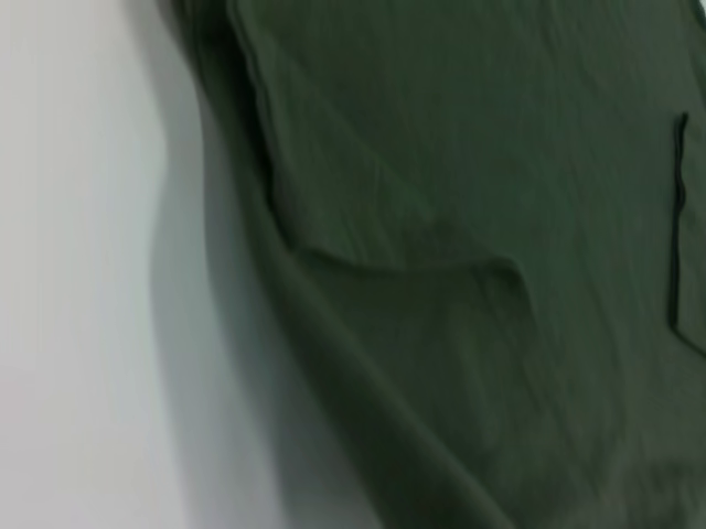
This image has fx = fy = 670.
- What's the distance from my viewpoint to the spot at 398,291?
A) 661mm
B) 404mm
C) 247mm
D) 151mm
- C
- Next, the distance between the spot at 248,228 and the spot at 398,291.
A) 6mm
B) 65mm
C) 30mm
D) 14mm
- B
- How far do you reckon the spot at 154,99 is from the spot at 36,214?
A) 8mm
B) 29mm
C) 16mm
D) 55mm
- D
